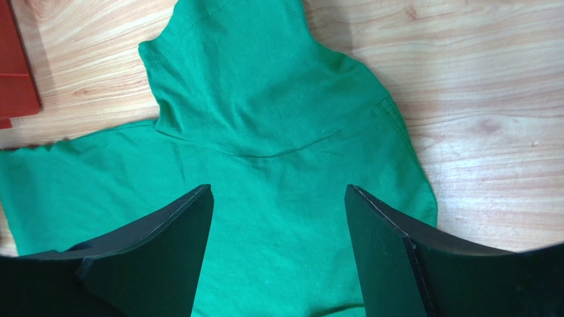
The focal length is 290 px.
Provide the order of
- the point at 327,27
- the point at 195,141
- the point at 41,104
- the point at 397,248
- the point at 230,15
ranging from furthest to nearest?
1. the point at 41,104
2. the point at 195,141
3. the point at 230,15
4. the point at 327,27
5. the point at 397,248

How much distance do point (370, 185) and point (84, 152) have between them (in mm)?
308

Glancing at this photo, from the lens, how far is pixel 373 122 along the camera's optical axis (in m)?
0.190

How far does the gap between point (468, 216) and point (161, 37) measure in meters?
0.274

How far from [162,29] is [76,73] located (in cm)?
13.1

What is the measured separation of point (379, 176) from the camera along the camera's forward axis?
0.660ft

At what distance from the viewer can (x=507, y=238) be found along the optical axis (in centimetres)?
18.6

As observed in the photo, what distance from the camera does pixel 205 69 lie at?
0.230 m

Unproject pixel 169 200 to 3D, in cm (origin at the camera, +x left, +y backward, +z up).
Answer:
(11.5, -29.4, -4.3)

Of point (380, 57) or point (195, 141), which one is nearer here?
point (380, 57)

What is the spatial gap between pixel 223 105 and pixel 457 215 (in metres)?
0.190

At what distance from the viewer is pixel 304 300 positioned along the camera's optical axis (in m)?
0.258

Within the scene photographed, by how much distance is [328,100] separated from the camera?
204 mm

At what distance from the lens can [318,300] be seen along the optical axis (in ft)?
0.827

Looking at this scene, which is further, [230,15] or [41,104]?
[41,104]

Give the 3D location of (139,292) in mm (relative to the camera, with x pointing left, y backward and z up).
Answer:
(37, -74, -34)

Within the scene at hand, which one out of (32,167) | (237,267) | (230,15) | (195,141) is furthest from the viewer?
(32,167)

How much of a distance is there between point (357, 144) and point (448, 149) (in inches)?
2.27

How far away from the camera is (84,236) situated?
37.0 cm

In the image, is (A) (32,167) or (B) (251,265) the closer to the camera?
(B) (251,265)

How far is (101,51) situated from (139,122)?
8.3 centimetres

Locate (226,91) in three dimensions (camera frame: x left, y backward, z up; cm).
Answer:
(4.5, -23.5, 5.4)

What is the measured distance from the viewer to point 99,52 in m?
0.286
